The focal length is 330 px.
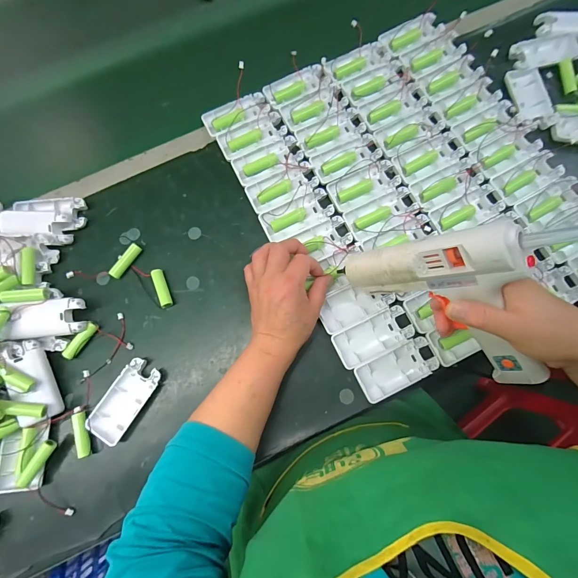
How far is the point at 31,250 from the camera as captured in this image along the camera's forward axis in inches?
16.81

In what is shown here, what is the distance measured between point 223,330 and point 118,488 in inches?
8.47

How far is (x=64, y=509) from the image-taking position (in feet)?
1.234

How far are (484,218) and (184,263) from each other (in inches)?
15.90

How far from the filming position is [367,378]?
15.55 inches

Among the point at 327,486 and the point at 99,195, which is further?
the point at 99,195

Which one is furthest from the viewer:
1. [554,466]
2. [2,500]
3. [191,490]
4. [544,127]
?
[544,127]

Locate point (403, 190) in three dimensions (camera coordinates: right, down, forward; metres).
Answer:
(0.153, -0.132, 0.444)

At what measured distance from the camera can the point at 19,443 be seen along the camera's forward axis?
0.383 meters

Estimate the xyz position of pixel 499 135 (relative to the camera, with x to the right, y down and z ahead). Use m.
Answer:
(0.292, -0.212, 0.459)

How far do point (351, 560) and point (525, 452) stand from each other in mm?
164

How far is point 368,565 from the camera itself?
0.218 meters

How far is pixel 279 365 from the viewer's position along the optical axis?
36.0 centimetres

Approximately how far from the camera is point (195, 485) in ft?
0.997

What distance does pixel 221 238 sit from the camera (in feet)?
1.474

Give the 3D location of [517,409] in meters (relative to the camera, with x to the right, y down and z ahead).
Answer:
(0.598, 0.316, 0.868)

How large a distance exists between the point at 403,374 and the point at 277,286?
18.5cm

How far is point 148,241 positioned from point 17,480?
310 millimetres

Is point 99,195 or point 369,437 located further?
point 99,195

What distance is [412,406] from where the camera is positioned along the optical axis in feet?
1.726

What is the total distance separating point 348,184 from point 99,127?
1.514 feet

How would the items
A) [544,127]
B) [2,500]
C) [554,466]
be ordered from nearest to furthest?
[554,466] < [2,500] < [544,127]

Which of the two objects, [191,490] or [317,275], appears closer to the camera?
[191,490]
